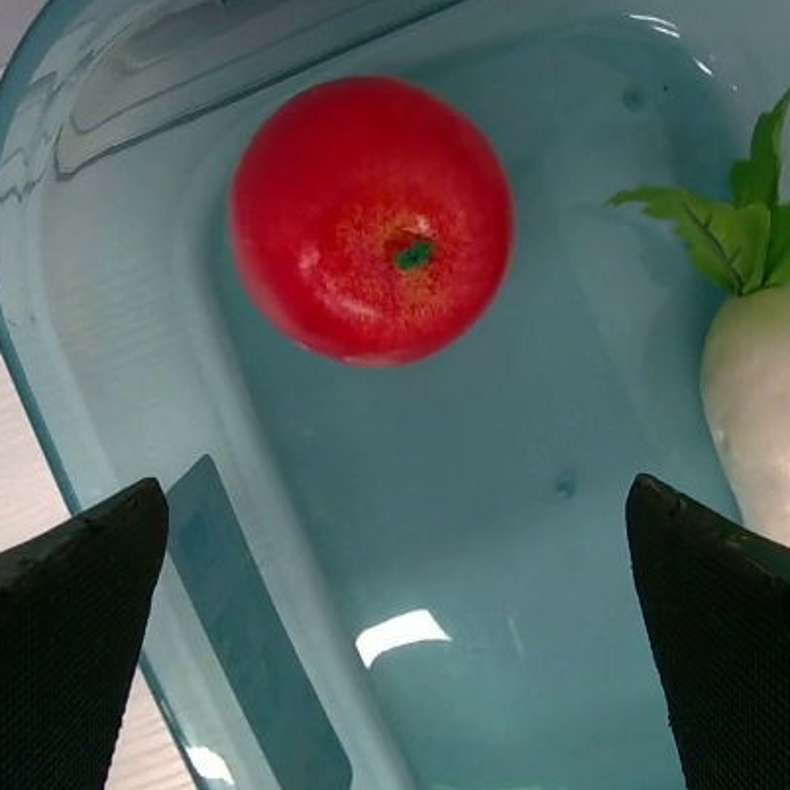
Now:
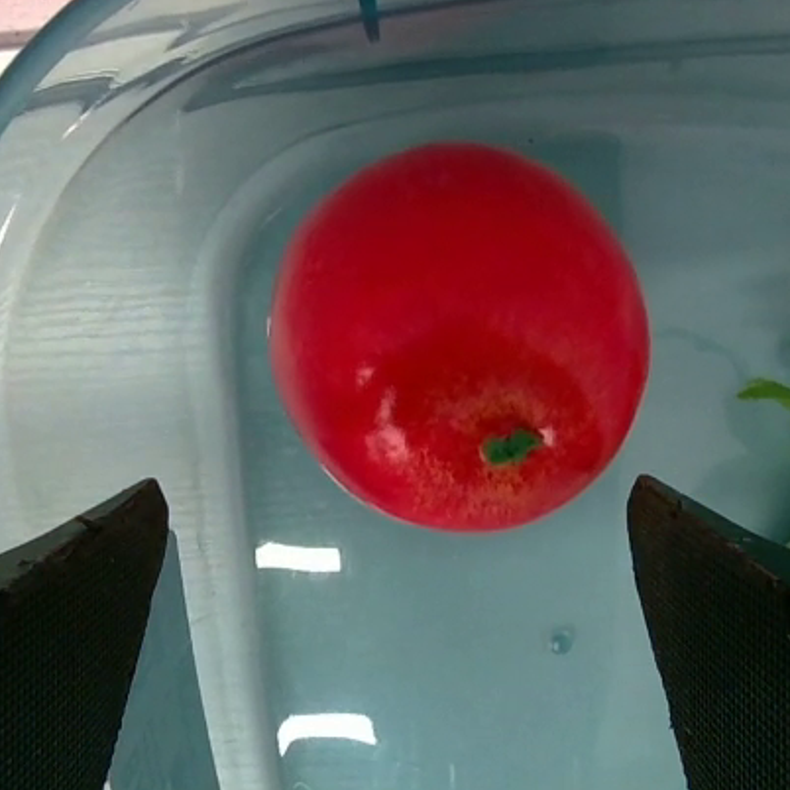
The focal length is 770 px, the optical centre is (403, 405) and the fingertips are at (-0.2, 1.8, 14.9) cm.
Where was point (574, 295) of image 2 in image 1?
[418, 134]
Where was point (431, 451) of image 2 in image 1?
[357, 273]
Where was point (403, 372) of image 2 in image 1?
[319, 226]
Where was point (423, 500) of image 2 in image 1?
[367, 317]
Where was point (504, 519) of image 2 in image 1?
[435, 322]
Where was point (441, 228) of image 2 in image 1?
[315, 126]
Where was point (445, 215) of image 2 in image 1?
[316, 118]
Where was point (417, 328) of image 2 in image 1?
[321, 197]
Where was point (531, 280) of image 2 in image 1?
[384, 132]
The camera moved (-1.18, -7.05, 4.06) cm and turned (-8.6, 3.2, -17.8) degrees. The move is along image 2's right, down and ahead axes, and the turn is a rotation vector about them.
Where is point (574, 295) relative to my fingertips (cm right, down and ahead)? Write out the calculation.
In image 1: (418, 134)
Lens distortion: small
Without the rotation = (418, 134) rotated by (8.6, -3.2, 17.8) degrees = (481, 11)
Disparity in y = 11 - 295 = -284 px
Pixels from centre = 11 - 405 = -394 px
Depth = (focal length * move down - pixels from centre * move ahead) / disparity = (770 * (-7.05) - (-394) * 4.06) / (-284) = (-5428.5 - (-1599.64)) / (-284) = -3828.86 / (-284) = 13.5 cm
Right of the camera = (x - centre x) * depth / focal length = (574 - 403) * 13.5 / 770 = 3.0 cm
Down from the camera = (y - centre y) * depth / focal length = (295 - 405) * 13.5 / 770 = -1.9 cm
From the fingertips = (right, down, depth) - fingertips = (3.0, -1.9, 13.5) - (-0.2, 1.8, 14.9) = (3.2, -3.7, -1.4) cm
Between the fingers? no
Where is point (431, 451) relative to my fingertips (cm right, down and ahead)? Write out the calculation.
In image 1: (357, 273)
Lens distortion: small
Without the rotation = (357, 273) rotated by (8.6, -3.2, 17.8) degrees = (374, 136)
Disparity in y = 136 - 451 = -315 px
Pixels from centre = 136 - 405 = -269 px
Depth = (focal length * move down - pixels from centre * move ahead) / disparity = (770 * (-7.05) - (-269) * 4.06) / (-315) = (-5428.5 - (-1092.14)) / (-315) = -4336.36 / (-315) = 13.8 cm
Right of the camera = (x - centre x) * depth / focal length = (431 - 403) * 13.8 / 770 = 0.5 cm
Down from the camera = (y - centre y) * depth / focal length = (451 - 405) * 13.8 / 770 = 0.8 cm
From the fingertips = (right, down, depth) - fingertips = (0.5, 0.8, 13.8) - (-0.2, 1.8, 14.9) = (0.7, -1.0, -1.1) cm
Between the fingers? maybe
